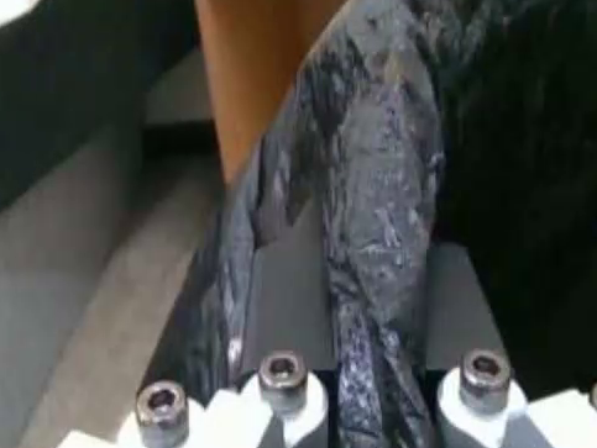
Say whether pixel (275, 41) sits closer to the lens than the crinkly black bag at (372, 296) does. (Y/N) N
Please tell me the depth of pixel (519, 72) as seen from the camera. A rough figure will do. 7 inches
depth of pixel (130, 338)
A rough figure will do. 28 inches
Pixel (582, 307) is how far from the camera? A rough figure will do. 9 inches
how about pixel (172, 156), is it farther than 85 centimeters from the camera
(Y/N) Y
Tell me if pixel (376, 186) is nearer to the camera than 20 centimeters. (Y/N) Y
